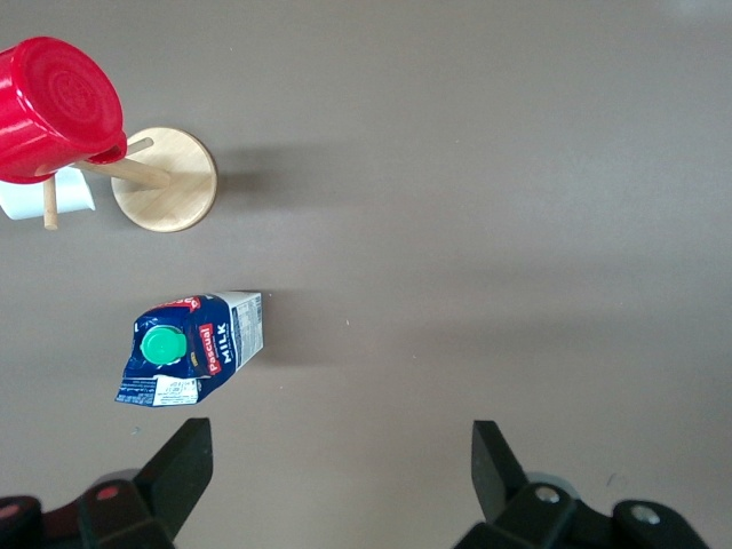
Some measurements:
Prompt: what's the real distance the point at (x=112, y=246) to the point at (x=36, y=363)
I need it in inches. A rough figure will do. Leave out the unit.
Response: 7

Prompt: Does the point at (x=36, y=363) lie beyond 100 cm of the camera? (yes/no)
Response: no

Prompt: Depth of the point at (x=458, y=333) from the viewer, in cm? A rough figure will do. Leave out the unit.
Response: 56

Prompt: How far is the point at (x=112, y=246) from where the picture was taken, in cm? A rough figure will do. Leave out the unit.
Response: 55

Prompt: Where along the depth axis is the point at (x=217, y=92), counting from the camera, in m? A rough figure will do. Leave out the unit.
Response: 0.53

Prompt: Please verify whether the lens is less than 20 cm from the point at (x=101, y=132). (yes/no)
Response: no

